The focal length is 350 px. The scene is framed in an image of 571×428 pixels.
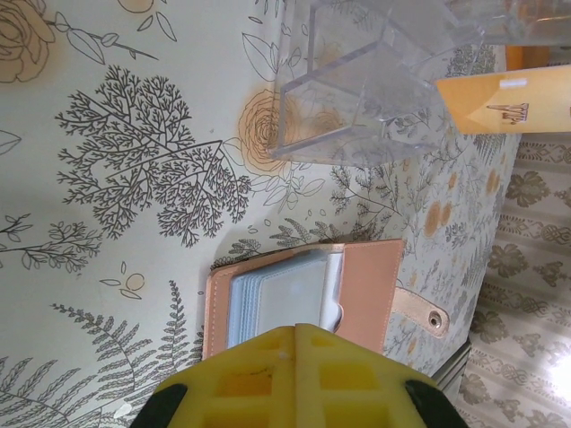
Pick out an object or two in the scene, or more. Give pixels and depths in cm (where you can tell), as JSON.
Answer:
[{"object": "card holder", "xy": [309, 291], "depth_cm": 20.2}, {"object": "orange-tan card", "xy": [497, 102]}, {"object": "stand", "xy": [358, 98]}]

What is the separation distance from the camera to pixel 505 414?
2.231 feet

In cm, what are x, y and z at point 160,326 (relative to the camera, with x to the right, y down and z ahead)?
(-5.4, 4.9, 15.1)

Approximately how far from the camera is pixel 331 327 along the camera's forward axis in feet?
0.783

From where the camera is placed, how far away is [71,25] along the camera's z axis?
4.09 inches

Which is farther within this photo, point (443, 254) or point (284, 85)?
point (443, 254)

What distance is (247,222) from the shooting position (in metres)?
0.175

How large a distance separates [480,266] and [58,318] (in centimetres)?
64.1

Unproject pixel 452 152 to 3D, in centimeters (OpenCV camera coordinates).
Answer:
(17.7, -6.6, 36.7)

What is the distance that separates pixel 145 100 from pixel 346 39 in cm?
12.5

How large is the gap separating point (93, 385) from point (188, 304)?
0.152 feet

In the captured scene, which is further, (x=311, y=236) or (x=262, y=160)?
(x=311, y=236)

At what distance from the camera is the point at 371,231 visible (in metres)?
0.273

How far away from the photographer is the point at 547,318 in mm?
628

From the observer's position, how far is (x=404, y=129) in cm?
26.9

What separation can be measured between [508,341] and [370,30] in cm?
70.1

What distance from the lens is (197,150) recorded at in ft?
0.476

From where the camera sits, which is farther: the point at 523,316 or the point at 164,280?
the point at 523,316
